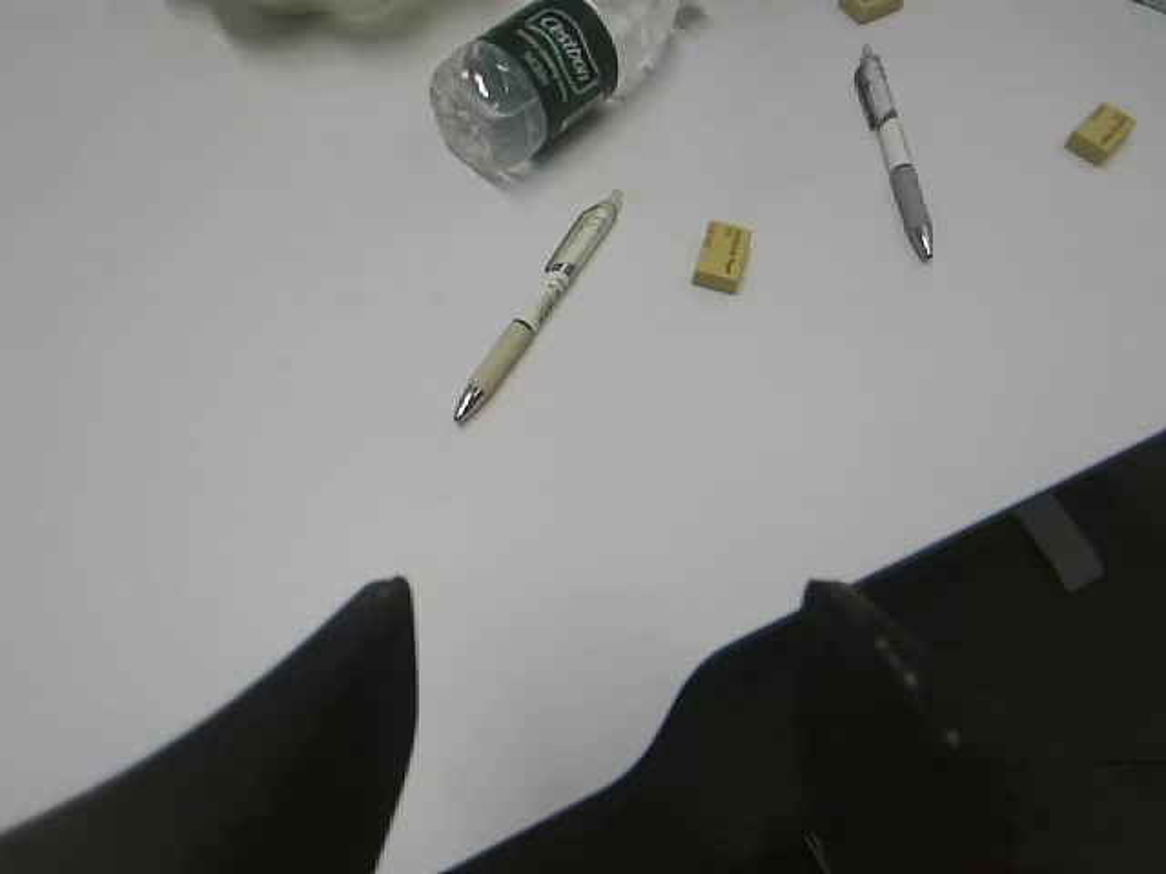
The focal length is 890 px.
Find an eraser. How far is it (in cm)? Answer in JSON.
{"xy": [1103, 132], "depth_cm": 46.2}
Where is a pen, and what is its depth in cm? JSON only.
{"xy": [596, 219], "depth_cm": 43.0}
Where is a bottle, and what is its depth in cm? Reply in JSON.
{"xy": [516, 86], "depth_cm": 41.4}
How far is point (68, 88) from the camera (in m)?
0.47
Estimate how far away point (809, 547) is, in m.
0.36
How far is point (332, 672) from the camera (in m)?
0.09
